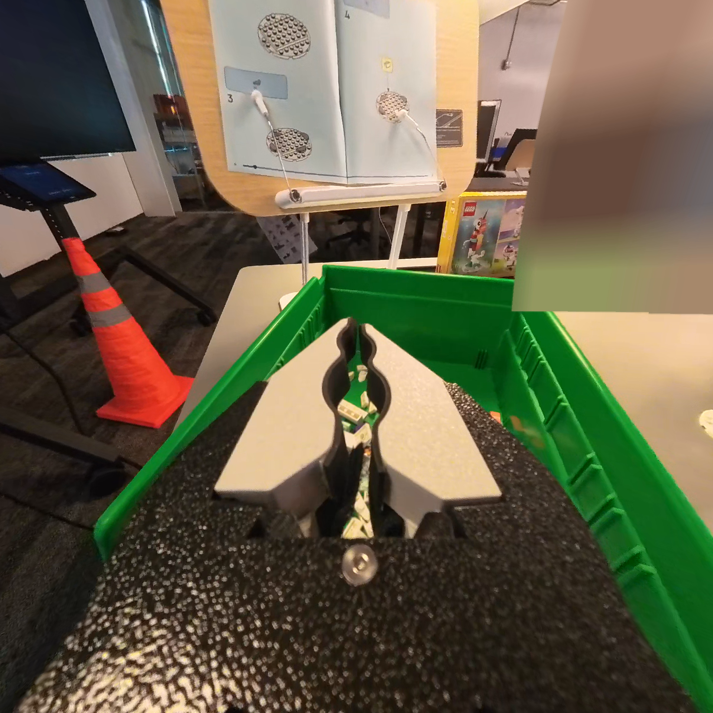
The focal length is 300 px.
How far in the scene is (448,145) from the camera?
382mm

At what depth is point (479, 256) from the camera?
0.536 meters

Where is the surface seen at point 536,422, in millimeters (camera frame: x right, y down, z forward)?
(133, 49, 221)

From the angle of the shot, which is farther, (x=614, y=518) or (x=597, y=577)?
(x=614, y=518)

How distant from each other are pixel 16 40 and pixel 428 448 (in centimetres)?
181.9

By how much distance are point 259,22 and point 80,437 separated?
1.163 metres

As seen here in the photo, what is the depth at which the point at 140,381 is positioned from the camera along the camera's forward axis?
1.191 m

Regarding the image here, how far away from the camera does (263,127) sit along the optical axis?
29.0 centimetres

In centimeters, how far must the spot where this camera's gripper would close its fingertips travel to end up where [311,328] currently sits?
14.0

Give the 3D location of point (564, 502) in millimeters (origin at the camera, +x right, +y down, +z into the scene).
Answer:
(44, 31, 63)

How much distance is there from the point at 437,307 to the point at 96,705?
1.065 ft

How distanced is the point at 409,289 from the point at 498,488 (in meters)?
0.274

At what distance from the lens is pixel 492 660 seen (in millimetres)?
40

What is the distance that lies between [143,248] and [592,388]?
3.932 meters

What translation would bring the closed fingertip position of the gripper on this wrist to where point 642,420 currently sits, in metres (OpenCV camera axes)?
(0.271, 0.076, 0.131)

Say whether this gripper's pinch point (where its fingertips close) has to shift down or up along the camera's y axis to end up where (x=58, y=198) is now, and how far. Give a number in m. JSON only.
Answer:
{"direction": "up", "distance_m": 0.495}

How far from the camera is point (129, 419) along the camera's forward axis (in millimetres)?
1204

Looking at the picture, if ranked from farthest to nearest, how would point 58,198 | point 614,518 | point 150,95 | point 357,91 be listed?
point 150,95, point 58,198, point 357,91, point 614,518

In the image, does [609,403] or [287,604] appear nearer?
[287,604]

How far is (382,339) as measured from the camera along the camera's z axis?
0.119 metres

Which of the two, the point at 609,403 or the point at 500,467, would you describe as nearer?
the point at 500,467

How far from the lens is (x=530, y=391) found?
0.241 meters

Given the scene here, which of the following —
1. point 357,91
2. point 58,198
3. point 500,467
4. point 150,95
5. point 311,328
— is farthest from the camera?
point 150,95

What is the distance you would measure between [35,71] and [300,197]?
155.9cm

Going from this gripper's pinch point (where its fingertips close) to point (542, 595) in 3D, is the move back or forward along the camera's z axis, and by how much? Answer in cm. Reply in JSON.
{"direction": "back", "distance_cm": 10.6}

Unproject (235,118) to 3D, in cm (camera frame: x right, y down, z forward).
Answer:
(-11.3, -22.2, 27.9)

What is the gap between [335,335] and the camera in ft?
0.389
